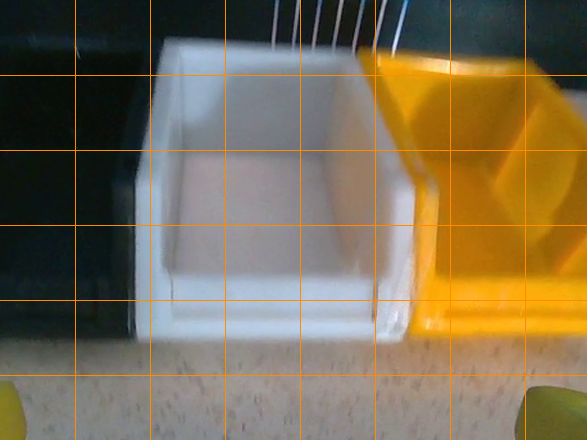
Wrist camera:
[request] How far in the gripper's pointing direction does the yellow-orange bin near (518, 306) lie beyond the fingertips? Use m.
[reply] Approximately 0.124m
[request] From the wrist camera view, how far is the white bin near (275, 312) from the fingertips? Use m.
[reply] Approximately 0.127m
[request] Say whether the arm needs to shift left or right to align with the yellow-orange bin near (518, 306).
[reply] Right
